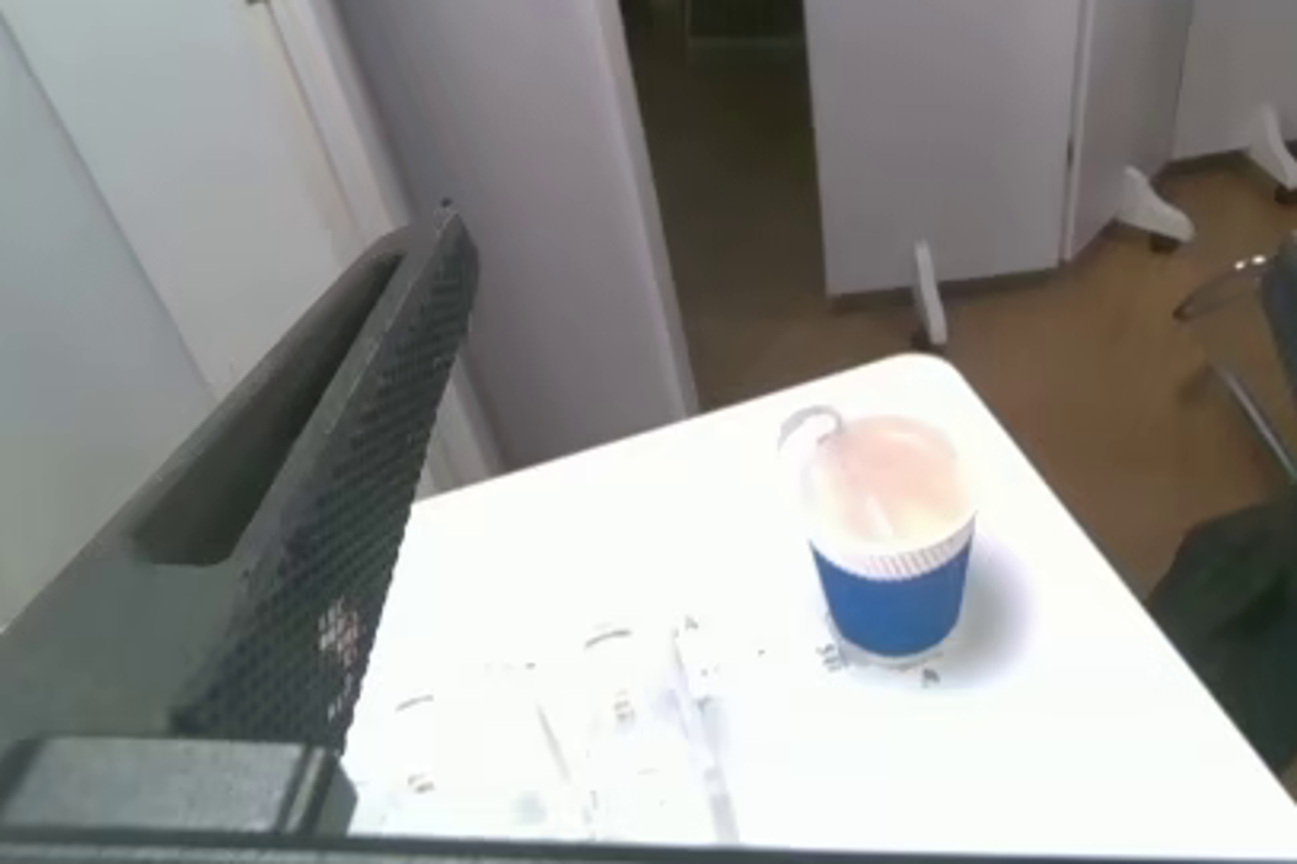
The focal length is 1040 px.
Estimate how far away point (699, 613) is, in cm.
47.8
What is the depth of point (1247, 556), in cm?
109.0
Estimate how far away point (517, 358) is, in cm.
137.5
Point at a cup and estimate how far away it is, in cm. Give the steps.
Location: (887, 498)
Endpoints: (860, 419), (928, 648)
Span in pixels = sqrt((928 - 860)^2 + (648 - 419)^2) = 239 px
True span: about 10.0 cm
Distance = focal length * true span / span in pixels = 1040 * 10.0 / 239 = 43.5 cm
